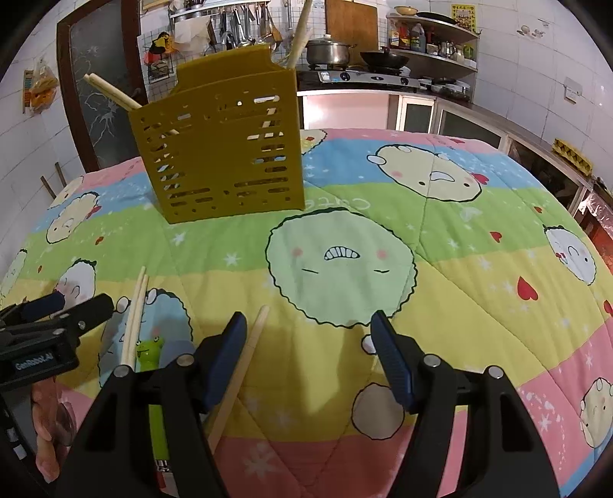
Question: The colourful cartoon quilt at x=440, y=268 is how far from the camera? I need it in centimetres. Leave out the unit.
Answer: 16.2

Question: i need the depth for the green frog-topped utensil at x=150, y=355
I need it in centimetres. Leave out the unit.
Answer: 11.6

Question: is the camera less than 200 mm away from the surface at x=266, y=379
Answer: Yes

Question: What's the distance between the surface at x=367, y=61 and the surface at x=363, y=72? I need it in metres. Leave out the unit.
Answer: 0.258

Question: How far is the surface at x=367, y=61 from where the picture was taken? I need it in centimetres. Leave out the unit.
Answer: 107.9

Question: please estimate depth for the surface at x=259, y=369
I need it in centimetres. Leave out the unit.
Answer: 12.0

